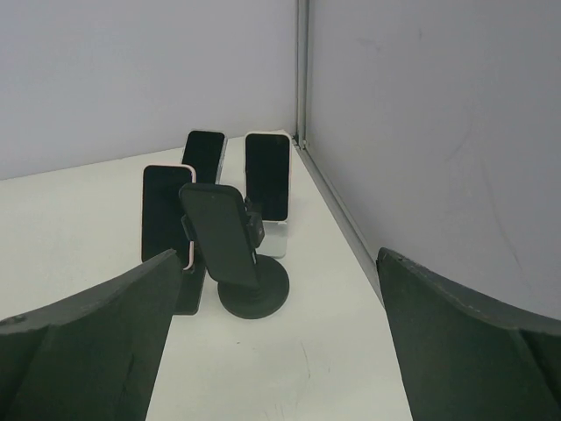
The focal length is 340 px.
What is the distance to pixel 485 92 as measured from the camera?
325mm

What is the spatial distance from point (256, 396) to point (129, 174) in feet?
1.78

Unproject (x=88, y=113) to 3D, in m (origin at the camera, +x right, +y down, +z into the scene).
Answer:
(-0.410, -0.215, 0.719)

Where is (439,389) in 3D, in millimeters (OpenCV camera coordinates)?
(42, 47, 91)

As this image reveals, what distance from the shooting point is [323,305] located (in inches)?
20.23

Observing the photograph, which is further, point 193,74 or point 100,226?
point 193,74

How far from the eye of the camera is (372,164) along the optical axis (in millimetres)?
567

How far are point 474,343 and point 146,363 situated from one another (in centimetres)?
9.8

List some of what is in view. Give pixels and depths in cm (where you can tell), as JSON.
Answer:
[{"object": "black slab", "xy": [220, 230], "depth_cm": 38.7}, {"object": "pink-edged phone", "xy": [167, 215], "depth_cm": 47.8}, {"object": "black round-based stand", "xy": [255, 294]}, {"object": "white stand", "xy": [273, 241], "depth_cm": 60.0}]

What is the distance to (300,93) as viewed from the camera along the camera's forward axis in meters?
0.80

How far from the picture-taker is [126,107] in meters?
0.73

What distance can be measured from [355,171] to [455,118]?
27.4 cm

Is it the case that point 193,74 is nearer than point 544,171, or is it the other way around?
point 544,171

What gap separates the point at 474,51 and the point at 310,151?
0.54 m

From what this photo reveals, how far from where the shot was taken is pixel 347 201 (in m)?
0.69

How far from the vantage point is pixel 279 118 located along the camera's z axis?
2.800 ft

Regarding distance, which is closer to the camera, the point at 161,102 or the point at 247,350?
the point at 247,350

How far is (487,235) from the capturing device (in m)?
0.36
